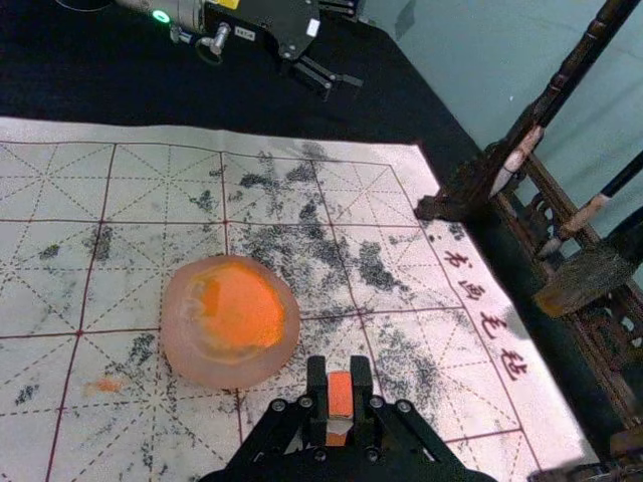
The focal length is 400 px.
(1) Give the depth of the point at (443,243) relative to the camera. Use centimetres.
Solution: From the viewpoint of this photo, the point at (443,243) is 39.7 cm away.
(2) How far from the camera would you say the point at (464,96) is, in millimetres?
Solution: Looking through the camera, the point at (464,96) is about 580 mm away.
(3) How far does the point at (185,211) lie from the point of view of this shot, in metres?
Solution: The depth of the point at (185,211) is 0.347 m.
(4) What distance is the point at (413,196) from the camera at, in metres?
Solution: In this image, the depth of the point at (413,196) is roughly 0.438 m.
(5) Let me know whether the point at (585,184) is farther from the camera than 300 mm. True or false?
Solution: True
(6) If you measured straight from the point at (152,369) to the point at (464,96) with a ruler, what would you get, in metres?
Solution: Straight-line distance, the point at (152,369) to the point at (464,96): 0.545 m.
